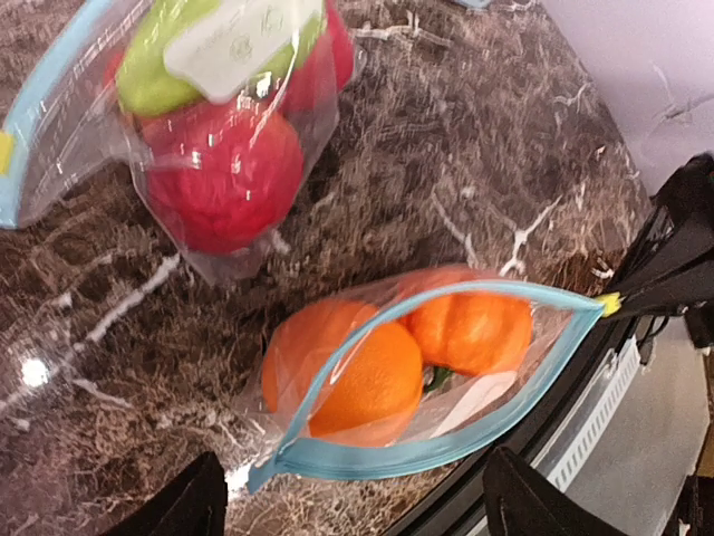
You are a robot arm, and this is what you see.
[INFO] tool tip to the blue strip @ (x=78, y=34): 0.173m.
